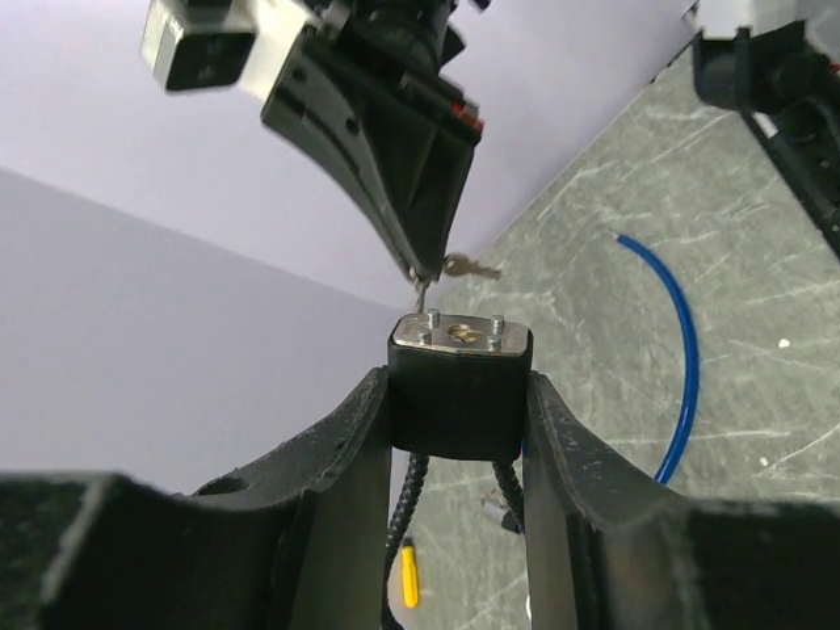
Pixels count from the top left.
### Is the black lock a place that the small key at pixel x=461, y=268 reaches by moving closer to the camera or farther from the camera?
closer

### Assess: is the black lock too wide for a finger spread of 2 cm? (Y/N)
Y

